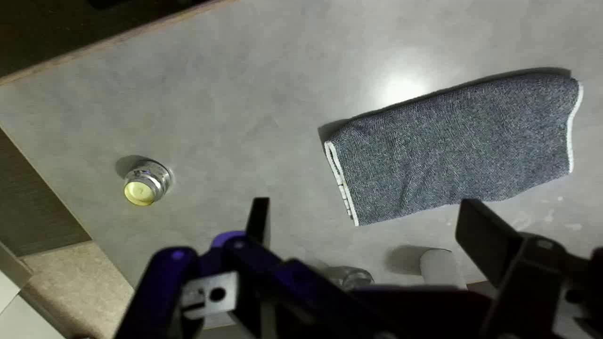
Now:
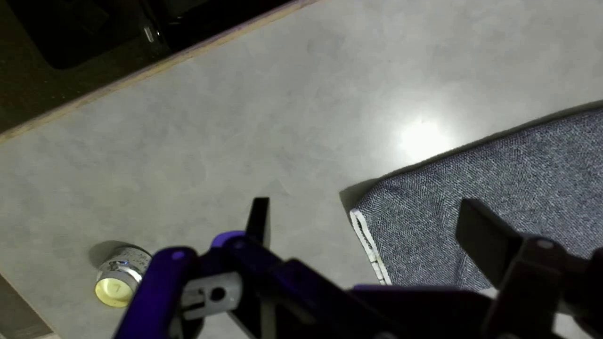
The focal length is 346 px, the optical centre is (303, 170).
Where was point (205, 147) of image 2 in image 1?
[215, 84]
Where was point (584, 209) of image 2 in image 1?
[497, 152]
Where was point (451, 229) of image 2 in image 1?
[400, 162]
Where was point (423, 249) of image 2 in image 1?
[378, 176]
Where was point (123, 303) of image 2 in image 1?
[145, 203]
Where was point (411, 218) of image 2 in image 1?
[370, 152]
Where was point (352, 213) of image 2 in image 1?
[326, 144]
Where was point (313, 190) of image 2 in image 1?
[297, 125]
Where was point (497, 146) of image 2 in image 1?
[438, 99]
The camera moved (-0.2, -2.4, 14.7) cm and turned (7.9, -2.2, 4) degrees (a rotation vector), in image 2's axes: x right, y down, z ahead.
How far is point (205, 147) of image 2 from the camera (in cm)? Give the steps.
In image 1: (215, 84)
Lens distortion: small
Without the rotation = (215, 84) rotated by (-7.9, 2.2, -4) degrees = (227, 139)
Shift in x = 227 - 205 = 22 px
Pixels from centre = 227 - 303 = -76 px
Depth = (focal length × move right - pixels from centre × move ahead) / shift = (346 × (-0.2) - (-76) × 14.7) / 22 = (-69.2 - (-1117.2)) / 22 = 1048 / 22 = 47.6 cm
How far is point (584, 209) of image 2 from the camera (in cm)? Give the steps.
In image 1: (497, 152)
Lens distortion: small
Without the rotation = (497, 152) rotated by (-7.9, 2.2, -4) degrees = (515, 186)
Shift in x = 515 - 584 = -69 px
Pixels from centre = 515 - 303 = 212 px
Depth = (focal length × move right - pixels from centre × move ahead) / shift = (346 × (-0.2) - 212 × 14.7) / (-69) = (-69.2 - 3116.4) / (-69) = -3185.6 / (-69) = 46.2 cm
